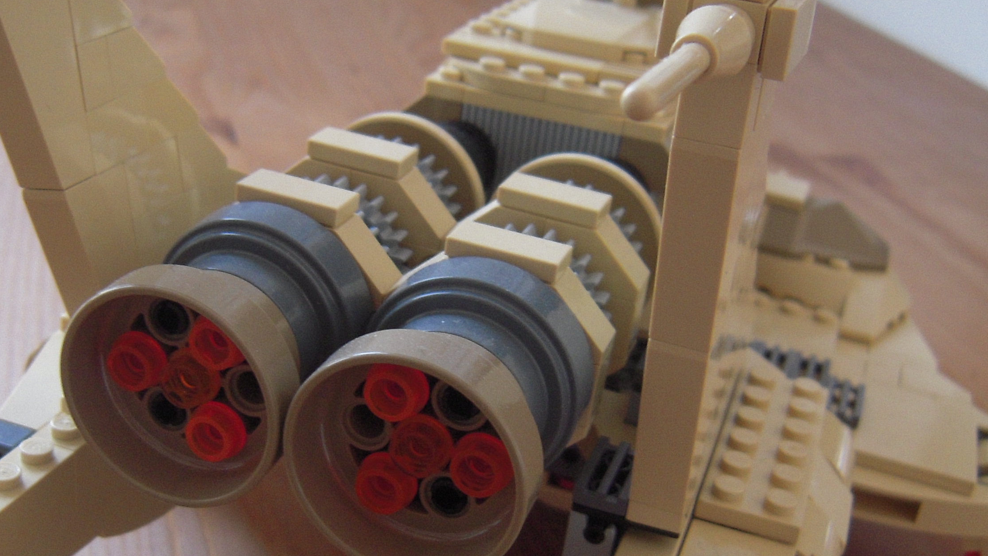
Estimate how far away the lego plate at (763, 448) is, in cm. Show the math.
Endpoints: (814, 380), (762, 536)
Real span: about 2.7 cm
Span in the image = sqrt((814 - 762)^2 + (536 - 380)^2) = 164 px
Focal length: about 1310 px
Depth = focal length * real span / span in the image = 1310 * 2.7 / 164 = 21.6 cm
